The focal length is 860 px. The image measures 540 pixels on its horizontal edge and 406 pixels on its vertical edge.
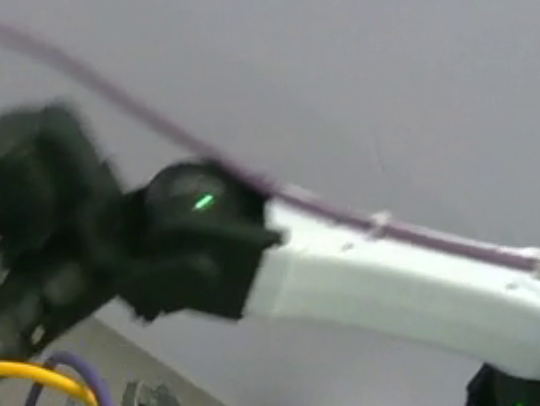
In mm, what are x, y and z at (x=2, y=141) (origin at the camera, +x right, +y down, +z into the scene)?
(-137, -32, 426)

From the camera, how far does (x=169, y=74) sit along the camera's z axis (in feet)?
2.798

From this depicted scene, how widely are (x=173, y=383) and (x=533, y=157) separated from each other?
0.430 m

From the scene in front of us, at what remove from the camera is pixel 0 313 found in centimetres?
43.5

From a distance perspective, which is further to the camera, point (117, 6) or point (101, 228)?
point (117, 6)

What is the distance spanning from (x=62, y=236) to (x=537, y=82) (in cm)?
50.3

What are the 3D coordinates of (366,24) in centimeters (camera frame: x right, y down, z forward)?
(8.2, -15.7, 80.1)

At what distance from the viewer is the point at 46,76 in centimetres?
87.6

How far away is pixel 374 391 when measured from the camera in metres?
0.978

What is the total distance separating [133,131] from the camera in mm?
884

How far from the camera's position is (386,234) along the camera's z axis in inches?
19.21

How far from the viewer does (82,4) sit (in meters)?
0.839

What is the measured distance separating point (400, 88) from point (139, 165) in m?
0.274

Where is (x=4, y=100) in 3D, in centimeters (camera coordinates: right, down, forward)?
(-28.4, -11.0, 89.6)

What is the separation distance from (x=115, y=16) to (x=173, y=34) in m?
0.060

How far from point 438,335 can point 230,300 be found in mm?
117

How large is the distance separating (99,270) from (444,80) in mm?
460

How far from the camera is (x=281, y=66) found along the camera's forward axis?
82.9cm

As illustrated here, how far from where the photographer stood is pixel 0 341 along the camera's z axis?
0.430m
